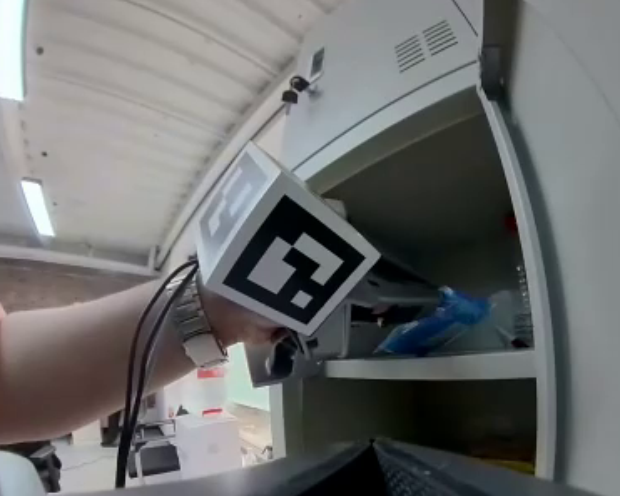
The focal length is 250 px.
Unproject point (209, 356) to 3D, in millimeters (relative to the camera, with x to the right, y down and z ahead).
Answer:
(-71, 69, 161)

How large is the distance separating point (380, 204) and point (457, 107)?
180mm

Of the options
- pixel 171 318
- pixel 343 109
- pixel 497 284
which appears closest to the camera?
pixel 171 318

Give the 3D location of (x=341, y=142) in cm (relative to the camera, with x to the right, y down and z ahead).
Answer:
(3.1, -11.6, 28.0)

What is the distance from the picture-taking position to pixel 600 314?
62 mm

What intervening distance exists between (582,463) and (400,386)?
0.379m

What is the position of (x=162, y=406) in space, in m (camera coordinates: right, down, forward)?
(-2.059, 1.903, 2.817)

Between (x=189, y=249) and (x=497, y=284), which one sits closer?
(x=497, y=284)

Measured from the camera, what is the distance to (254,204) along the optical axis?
0.370ft

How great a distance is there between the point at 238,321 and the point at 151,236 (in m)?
4.222

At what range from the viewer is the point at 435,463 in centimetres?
5.7

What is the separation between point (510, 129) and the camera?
0.454ft

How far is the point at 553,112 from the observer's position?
0.328 ft

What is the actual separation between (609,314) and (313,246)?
0.458 ft

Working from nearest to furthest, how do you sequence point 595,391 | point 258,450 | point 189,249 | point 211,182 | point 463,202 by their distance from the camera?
point 595,391
point 463,202
point 258,450
point 211,182
point 189,249

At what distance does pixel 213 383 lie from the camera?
1.172 metres

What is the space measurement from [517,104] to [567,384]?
185mm

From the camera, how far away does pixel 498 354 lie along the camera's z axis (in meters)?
0.143

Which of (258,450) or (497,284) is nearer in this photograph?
(497,284)

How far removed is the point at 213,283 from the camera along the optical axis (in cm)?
12.1

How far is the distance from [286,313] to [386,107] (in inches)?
8.80

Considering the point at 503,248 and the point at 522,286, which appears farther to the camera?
the point at 503,248

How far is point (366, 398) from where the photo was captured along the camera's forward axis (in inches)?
12.61
